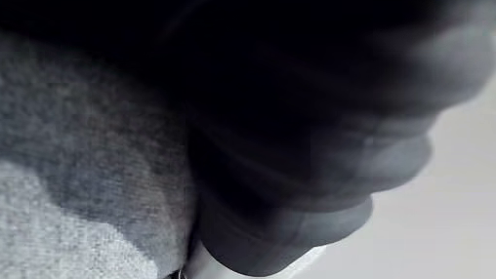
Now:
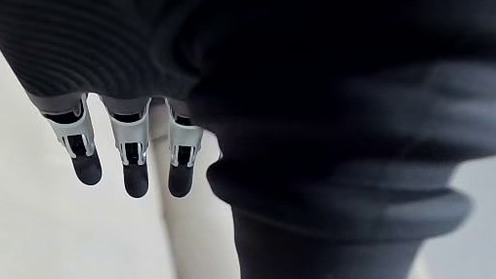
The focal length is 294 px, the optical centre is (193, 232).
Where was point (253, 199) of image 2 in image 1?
on the gripper
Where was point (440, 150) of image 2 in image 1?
on the gripper
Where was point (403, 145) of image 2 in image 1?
on the gripper
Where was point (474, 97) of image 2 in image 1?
on the gripper
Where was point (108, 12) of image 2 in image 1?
on the gripper
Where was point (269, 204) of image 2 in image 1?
on the gripper
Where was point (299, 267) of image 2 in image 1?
on the gripper
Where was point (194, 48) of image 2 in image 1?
on the gripper
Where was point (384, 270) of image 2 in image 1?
on the gripper
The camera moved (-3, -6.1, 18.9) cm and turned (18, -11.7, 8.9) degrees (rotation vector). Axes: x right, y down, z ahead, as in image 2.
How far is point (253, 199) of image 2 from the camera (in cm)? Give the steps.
In image 1: it moves with the camera, so can't triangulate
Depth ~ 5.6 cm
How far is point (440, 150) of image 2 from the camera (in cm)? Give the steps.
In image 1: it moves with the camera, so can't triangulate
Depth ~ 4.5 cm
